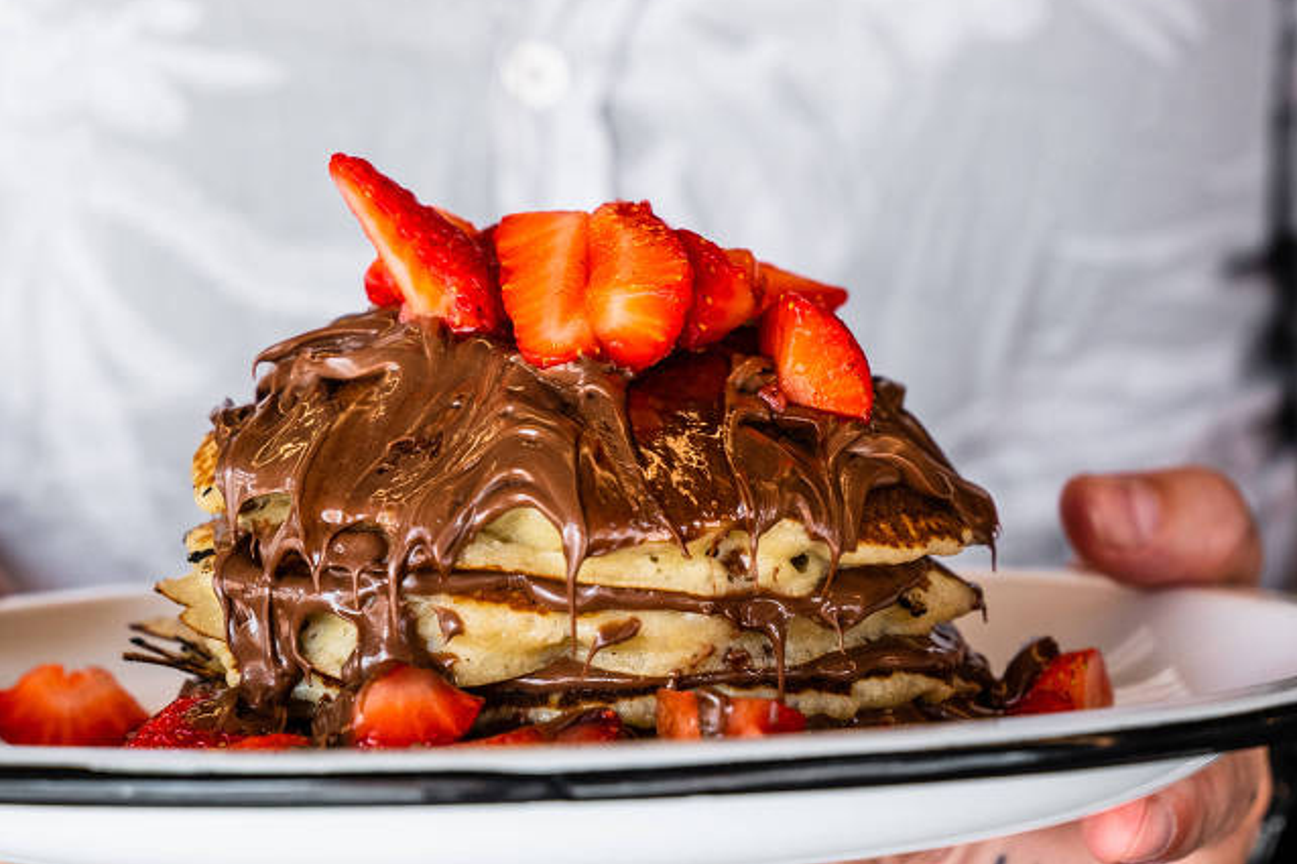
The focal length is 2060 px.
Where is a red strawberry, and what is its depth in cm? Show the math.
Location: (419, 249)
Edges: (334, 155), (490, 330)
Span in the image = √((490 − 334)² + (330 − 155)²) = 234 px
Physical span ≈ 3.7 cm
Depth = focal length × physical span / span in the image = 2060 × 3.7 / 234 = 32.6 cm
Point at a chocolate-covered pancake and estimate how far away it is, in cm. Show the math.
Location: (570, 531)
Edges: (204, 507), (991, 537)
Span in the image = √((991 − 204)² + (537 − 507)²) = 788 px
Physical span ≈ 11.9 cm
Depth = focal length × physical span / span in the image = 2060 × 11.9 / 788 = 31.1 cm
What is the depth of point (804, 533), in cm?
31.1
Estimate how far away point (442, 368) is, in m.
0.32
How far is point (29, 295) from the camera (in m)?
0.48
